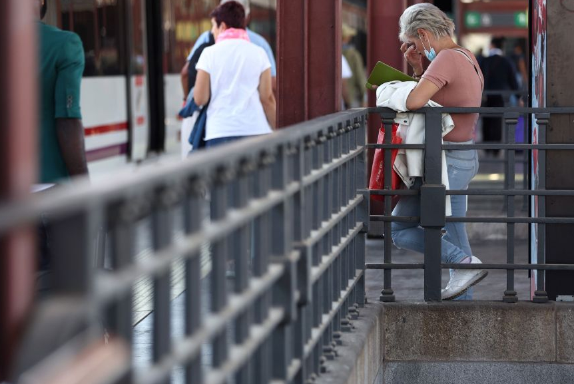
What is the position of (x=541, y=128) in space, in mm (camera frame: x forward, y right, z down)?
(11363, 1208, -304)

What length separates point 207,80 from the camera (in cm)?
1384

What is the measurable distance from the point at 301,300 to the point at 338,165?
2.02 metres

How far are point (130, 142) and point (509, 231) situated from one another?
543 inches

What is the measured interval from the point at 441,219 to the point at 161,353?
724 centimetres

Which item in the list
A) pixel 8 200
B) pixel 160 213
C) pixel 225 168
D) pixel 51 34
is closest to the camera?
pixel 8 200

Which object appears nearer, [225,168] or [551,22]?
[225,168]

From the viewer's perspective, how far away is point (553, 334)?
452 inches

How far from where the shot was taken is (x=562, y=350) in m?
11.5

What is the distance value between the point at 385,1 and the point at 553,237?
21.9ft

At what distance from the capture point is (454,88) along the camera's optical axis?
11.3 meters

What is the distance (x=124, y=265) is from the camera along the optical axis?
12.5 feet

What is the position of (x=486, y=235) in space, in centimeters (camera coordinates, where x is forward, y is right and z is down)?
(1883, 157, 34)

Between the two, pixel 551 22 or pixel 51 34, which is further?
pixel 551 22

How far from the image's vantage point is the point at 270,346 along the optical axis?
6.52 metres

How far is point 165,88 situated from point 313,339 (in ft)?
66.4

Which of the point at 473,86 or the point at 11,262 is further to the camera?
the point at 473,86

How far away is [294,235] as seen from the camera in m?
7.20

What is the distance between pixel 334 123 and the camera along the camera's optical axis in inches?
348

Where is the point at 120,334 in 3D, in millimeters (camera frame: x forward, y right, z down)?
(3769, -263, 225)

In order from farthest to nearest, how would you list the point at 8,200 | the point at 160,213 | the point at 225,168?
the point at 225,168
the point at 160,213
the point at 8,200

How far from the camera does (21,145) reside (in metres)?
3.43

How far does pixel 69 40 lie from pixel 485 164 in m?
22.5
